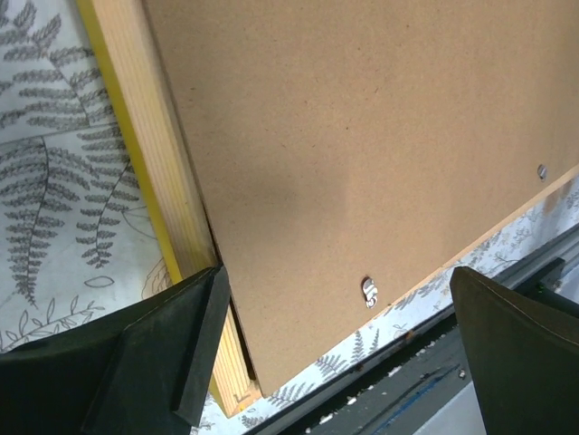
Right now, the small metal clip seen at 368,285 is 8.2 cm from the gripper tips.
